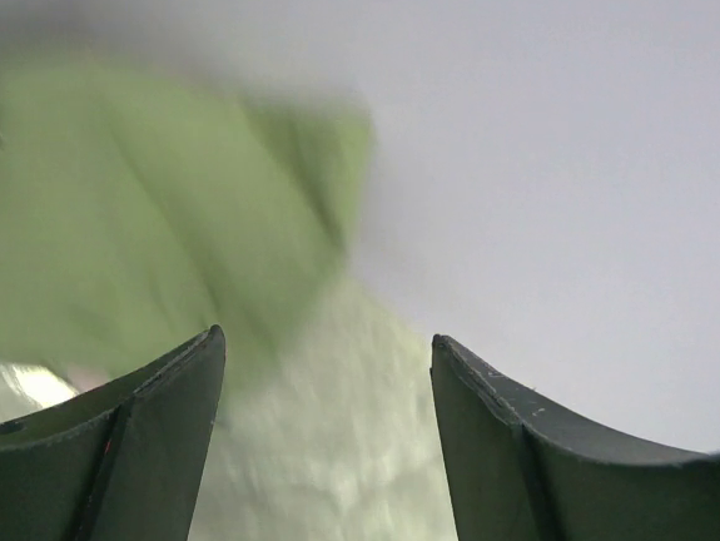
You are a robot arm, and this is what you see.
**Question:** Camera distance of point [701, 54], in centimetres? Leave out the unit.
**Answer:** 19.5

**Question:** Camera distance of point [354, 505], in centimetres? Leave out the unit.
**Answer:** 38.7

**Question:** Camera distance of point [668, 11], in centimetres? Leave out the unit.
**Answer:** 18.9

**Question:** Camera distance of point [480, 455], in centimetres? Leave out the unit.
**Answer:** 9.8

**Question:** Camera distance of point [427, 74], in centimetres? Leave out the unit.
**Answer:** 25.9

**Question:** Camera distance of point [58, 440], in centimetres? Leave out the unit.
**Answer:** 6.6

